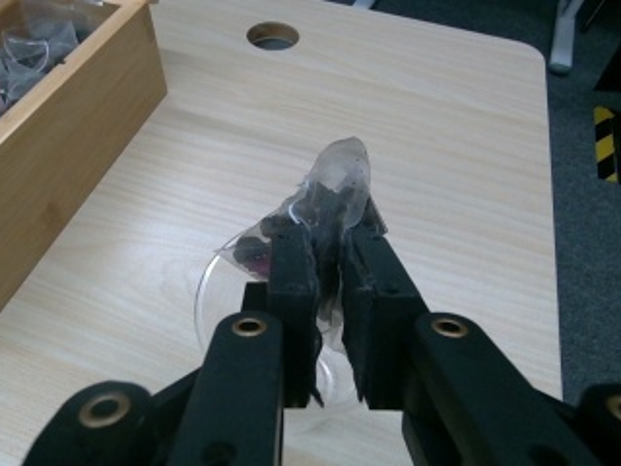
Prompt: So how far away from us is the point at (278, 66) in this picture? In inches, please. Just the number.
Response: 14.5

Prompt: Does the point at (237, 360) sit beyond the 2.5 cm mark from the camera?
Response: yes

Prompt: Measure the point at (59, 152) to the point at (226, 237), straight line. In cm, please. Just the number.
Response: 10.7

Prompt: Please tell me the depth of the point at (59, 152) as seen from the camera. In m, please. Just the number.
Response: 0.232

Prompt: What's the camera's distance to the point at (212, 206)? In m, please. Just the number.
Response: 0.272

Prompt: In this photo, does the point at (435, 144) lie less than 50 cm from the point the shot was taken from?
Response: yes

